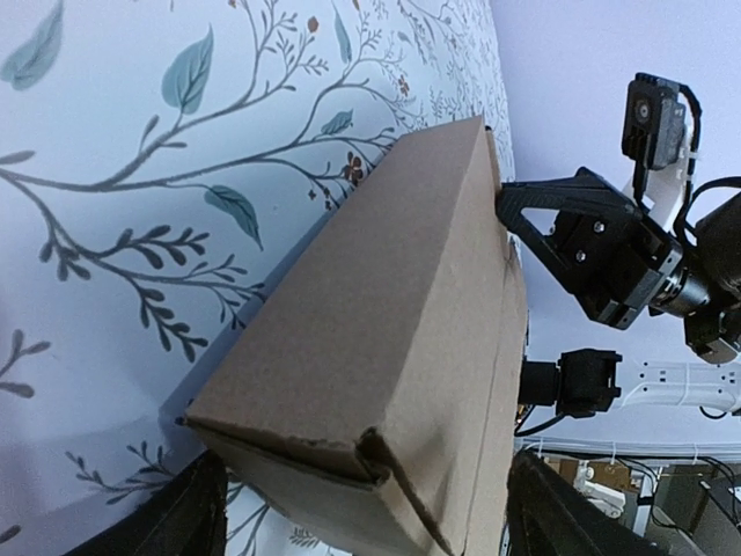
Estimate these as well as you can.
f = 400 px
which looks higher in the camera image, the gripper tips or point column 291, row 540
The gripper tips
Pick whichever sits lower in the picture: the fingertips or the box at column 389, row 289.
The fingertips
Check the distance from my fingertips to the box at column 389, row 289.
About 4.9 cm
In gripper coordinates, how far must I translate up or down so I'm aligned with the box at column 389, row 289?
Up: 4.2 cm
